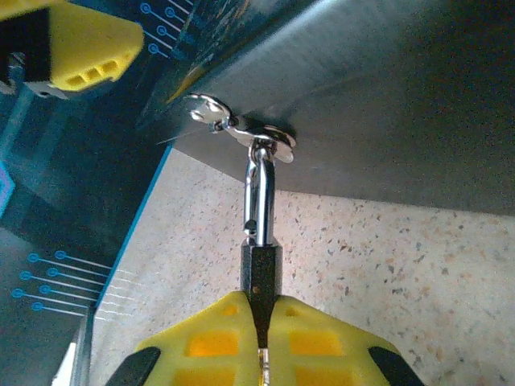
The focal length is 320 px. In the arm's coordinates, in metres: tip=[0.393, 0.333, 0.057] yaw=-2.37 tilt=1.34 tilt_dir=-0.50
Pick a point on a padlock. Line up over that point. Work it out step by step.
Padlock: at (261, 269)
Where the gripper would land: (360, 341)
Offset right in the image ≈ 0.012 m, ignoring height (the point only appears left of the landing spot because of the viewpoint)
Offset up in the image ≈ 0.007 m
Image right, in the arm's axes = (cos(yaw), sin(yaw)) = (cos(-2.37), sin(-2.37)) = (-0.717, -0.697)
Image up, in the arm's axes = (-sin(yaw), cos(yaw)) = (0.697, -0.717)
Move = offset right × image right + offset up × image up = 0.012 × (-0.717, -0.697) + 0.007 × (0.697, -0.717) = (-0.004, -0.013) m
Target = tip + move = (0.393, 0.333) + (-0.004, -0.013) = (0.389, 0.320) m
Distance to move = √((-0.004)² + (-0.013)²) = 0.014 m
Already lined up (within 0.02 m)? 0.014 < 0.02, so yes
